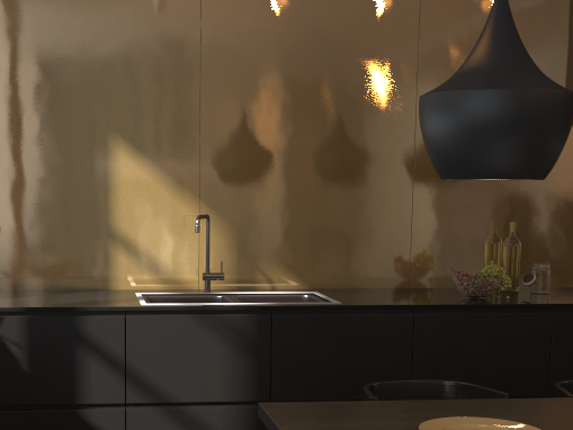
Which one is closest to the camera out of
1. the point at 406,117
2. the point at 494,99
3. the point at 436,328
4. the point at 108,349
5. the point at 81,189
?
the point at 494,99

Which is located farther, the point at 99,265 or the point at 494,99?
the point at 99,265

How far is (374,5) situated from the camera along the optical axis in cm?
505

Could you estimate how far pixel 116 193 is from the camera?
15.8 feet

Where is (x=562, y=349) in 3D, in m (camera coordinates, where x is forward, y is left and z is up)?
(4.54, -1.22, -0.60)

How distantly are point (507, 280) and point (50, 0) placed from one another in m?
2.49

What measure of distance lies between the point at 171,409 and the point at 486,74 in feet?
7.01

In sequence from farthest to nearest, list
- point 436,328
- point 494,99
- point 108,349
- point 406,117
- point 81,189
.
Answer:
point 406,117 > point 81,189 > point 436,328 > point 108,349 > point 494,99

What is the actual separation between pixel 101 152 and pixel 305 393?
1534mm

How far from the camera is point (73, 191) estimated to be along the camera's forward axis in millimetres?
4781

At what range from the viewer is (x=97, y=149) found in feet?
15.7

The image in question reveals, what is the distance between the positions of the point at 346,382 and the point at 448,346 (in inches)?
18.9

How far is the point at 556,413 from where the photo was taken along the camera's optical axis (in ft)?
10.6

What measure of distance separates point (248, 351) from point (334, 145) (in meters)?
1.26

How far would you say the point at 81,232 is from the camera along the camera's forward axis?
4.79 meters

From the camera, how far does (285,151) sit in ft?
16.3

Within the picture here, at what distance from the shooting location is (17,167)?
472 cm

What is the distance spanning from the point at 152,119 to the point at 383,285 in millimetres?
1419

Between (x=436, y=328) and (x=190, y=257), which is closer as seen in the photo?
(x=436, y=328)

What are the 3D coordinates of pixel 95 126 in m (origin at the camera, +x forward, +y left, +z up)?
(4.79, 0.92, 0.42)

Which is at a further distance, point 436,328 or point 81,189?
point 81,189

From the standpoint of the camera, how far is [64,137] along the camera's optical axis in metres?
4.76

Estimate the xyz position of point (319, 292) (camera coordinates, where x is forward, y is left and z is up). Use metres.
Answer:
(4.87, -0.16, -0.38)
